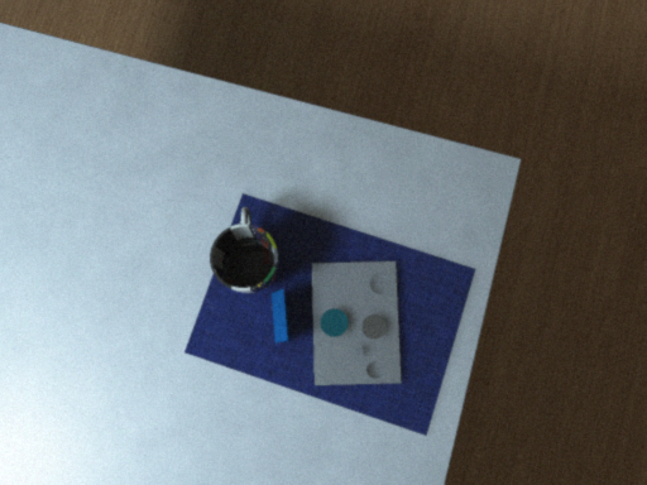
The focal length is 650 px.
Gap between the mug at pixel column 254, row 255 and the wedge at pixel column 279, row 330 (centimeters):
1.2
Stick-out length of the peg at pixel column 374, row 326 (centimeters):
0.8
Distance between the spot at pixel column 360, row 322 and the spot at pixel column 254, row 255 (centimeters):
19.5
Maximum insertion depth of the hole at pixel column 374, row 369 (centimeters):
0.8
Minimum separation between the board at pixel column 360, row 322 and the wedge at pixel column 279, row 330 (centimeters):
3.7
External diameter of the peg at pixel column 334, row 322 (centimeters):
4.3
